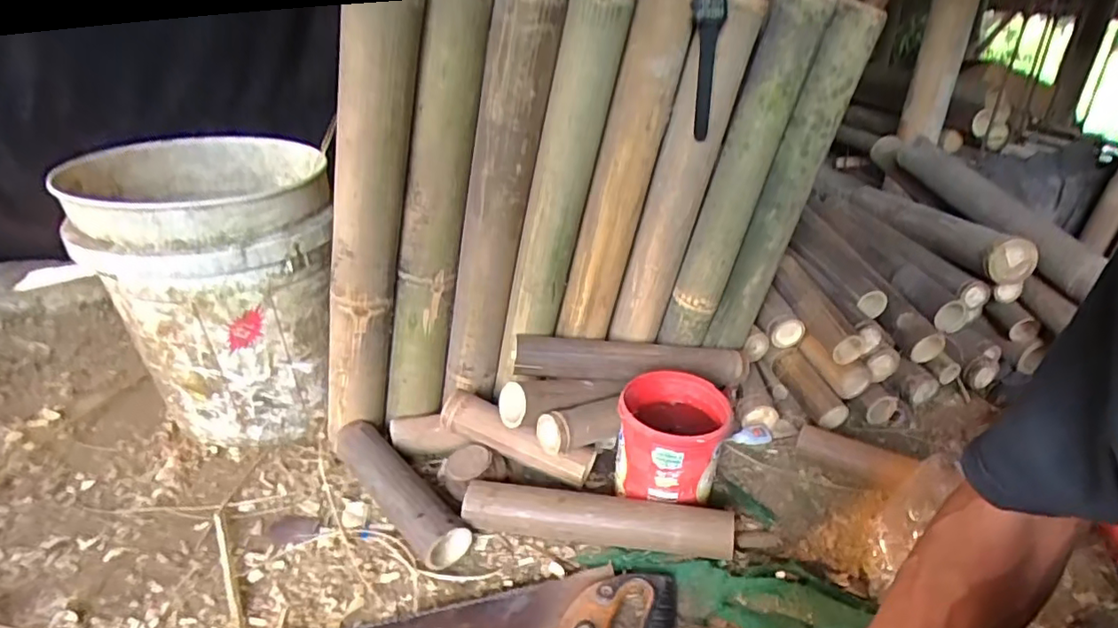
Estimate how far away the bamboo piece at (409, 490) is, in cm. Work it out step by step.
Edge pixels: (342, 428), (458, 561)
Physical size ≈ 23.1 cm
Size in the image = √((458 - 342)² + (561 - 428)²) = 176 px
Focal length ≈ 590 px
Distance = focal length × physical size / size in the image = 590 × 23.1 / 176 = 77.4 cm
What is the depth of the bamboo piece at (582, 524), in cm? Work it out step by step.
Edge pixels: (461, 504), (735, 536)
Physical size ≈ 34.5 cm
Size in the image = √((735 - 461)² + (536 - 504)²) = 276 px
Distance = focal length × physical size / size in the image = 590 × 34.5 / 276 = 73.8 cm
